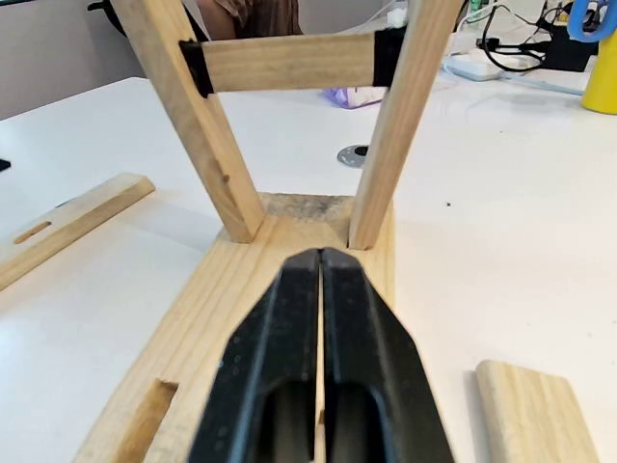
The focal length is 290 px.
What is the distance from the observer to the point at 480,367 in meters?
0.157

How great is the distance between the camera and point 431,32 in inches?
5.03

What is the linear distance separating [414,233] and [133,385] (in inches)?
8.66

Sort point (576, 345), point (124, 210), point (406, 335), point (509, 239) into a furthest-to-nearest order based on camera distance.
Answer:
point (124, 210) → point (509, 239) → point (576, 345) → point (406, 335)

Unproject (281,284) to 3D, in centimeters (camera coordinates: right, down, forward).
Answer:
(-0.7, 0.9, 7.2)

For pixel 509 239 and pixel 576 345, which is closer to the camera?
pixel 576 345

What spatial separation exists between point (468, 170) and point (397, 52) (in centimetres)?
21.5

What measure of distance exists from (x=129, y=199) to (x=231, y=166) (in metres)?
0.187

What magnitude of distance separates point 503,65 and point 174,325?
71.7cm

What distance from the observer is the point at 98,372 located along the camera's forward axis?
181 millimetres

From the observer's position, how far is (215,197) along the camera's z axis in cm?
19.7

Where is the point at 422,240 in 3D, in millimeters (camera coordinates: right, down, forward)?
(92, -4, 243)

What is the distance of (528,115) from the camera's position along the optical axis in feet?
1.364

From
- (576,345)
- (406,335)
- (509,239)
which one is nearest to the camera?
(406,335)

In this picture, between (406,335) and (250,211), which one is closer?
(406,335)

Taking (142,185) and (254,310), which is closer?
(254,310)

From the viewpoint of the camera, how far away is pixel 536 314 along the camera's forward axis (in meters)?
0.185

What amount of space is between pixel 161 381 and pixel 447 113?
488 millimetres

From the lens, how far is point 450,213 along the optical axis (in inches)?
10.46

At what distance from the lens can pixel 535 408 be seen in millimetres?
131

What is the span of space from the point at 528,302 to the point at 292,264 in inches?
7.38

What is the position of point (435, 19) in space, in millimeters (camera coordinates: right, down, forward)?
(52, -97, 125)

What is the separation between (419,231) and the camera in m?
0.253
